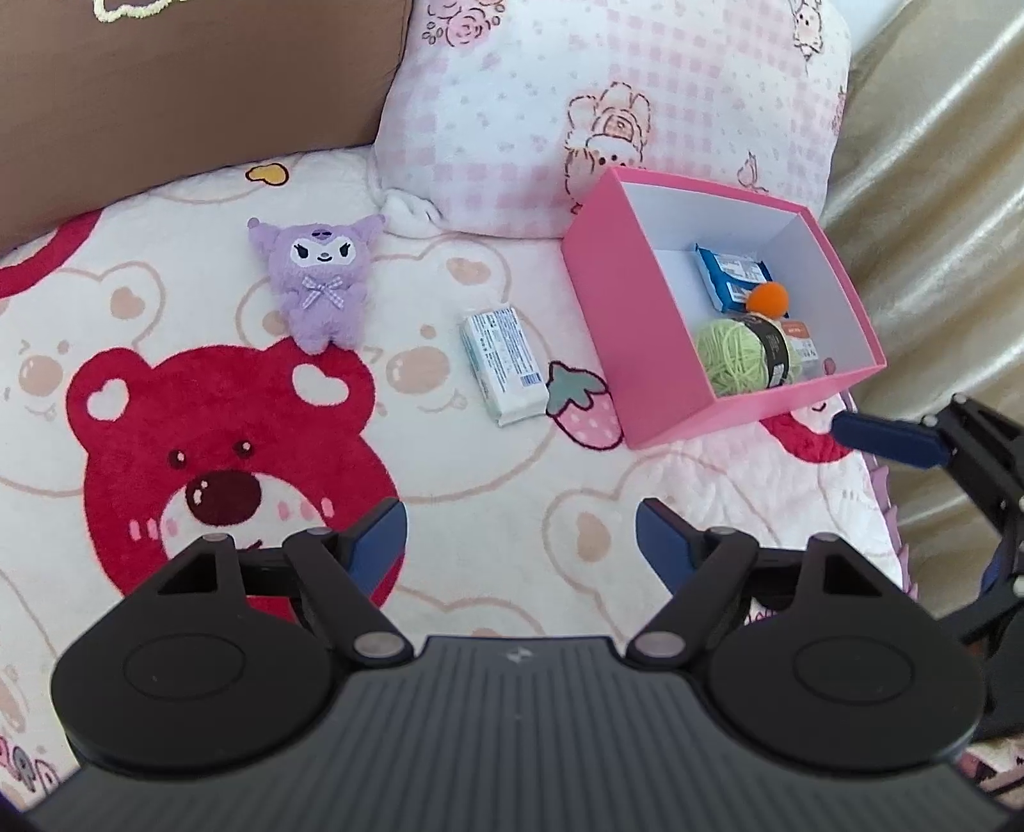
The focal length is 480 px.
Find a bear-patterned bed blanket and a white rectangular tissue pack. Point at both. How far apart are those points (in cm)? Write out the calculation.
Bear-patterned bed blanket: at (192, 410), depth ≈ 27.5 cm
White rectangular tissue pack: at (506, 365), depth ≈ 35.0 cm
Difference across the image ≈ 21.7 cm
Depth difference = 35.0 - 27.5 = 7.5 cm
Straight-line distance = sqrt(difference across the image^2 + depth difference^2) = sqrt(21.7^2 + 7.5^2) = 23.0 cm
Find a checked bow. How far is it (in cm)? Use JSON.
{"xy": [319, 287], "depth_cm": 30.6}
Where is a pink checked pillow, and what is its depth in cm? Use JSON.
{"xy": [544, 128], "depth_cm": 36.0}
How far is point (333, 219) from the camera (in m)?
0.36
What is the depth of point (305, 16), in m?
0.25
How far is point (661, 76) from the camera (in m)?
0.37
